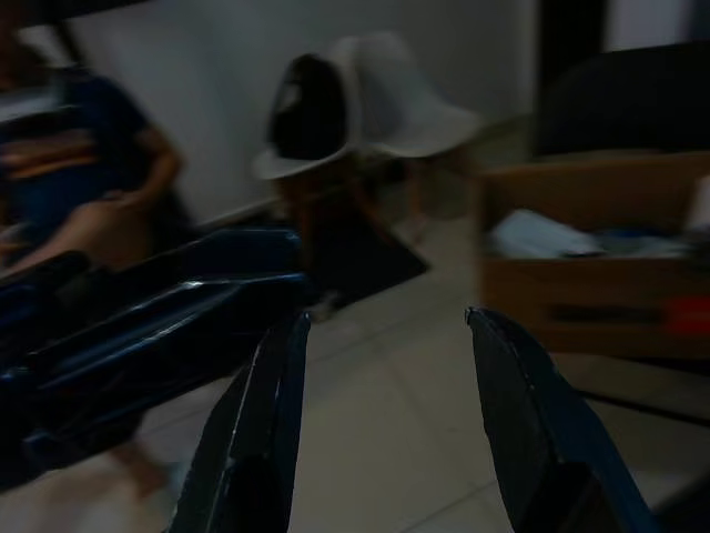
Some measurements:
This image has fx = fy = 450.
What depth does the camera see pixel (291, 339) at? ~96 millimeters
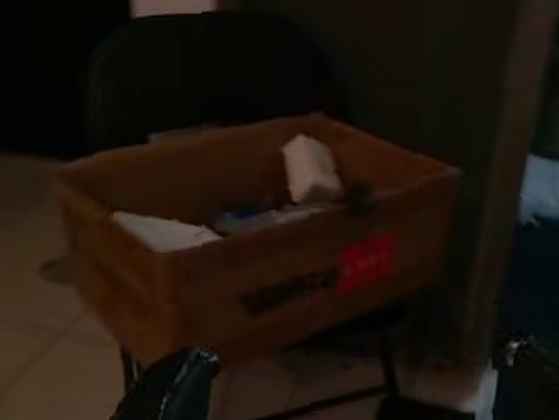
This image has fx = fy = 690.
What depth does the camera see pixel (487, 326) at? ~1274 millimeters
